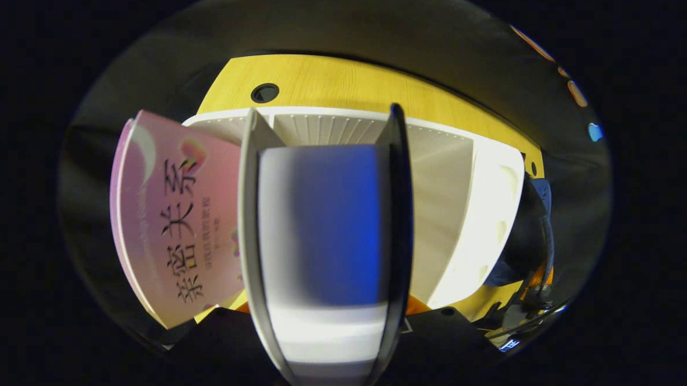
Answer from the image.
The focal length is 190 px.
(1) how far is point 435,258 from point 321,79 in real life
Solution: 0.37 m
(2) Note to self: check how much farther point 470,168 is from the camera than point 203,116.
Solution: 0.05 m
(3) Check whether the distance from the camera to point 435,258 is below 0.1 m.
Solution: no
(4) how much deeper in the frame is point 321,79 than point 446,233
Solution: 0.11 m
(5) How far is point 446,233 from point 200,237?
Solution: 0.22 m
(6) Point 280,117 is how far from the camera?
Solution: 0.11 m
